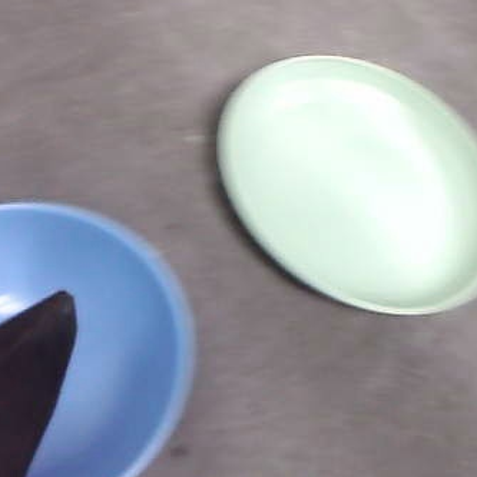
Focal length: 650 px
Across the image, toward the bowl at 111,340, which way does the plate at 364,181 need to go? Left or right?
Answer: left
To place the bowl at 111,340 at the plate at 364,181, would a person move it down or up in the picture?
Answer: up
